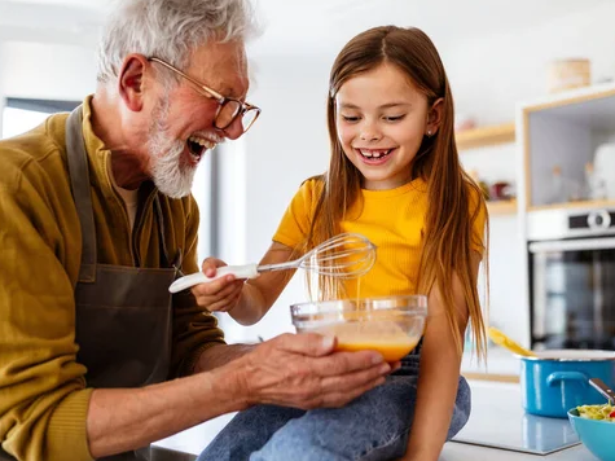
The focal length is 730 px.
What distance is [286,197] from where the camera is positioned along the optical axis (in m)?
4.81

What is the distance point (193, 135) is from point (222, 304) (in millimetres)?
341

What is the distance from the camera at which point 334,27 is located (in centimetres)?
404

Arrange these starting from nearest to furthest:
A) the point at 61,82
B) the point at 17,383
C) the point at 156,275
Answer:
the point at 17,383, the point at 156,275, the point at 61,82

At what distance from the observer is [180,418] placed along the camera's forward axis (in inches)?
42.3

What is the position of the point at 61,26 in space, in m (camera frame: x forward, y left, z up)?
(3.86, 1.29, 1.07)

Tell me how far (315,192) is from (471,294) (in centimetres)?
44

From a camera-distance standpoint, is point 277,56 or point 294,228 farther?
point 277,56

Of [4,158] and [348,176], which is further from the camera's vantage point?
[348,176]

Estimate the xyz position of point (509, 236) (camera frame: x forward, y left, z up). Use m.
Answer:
(3.98, -1.10, -0.03)

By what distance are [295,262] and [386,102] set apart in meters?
0.41

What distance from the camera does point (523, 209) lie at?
340cm

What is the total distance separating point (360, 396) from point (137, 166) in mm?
631

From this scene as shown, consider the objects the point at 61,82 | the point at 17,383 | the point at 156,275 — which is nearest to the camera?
the point at 17,383

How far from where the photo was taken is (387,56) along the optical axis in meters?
1.37

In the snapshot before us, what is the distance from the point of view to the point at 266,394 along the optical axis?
1062 millimetres

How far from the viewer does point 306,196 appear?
1553 millimetres

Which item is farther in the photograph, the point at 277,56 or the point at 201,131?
the point at 277,56

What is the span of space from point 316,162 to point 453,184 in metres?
3.46

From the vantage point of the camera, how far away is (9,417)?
3.40 feet

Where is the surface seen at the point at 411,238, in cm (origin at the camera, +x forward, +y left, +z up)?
(137, -19, -2)

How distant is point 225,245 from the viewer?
4.99 meters

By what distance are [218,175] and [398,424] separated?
4142 mm
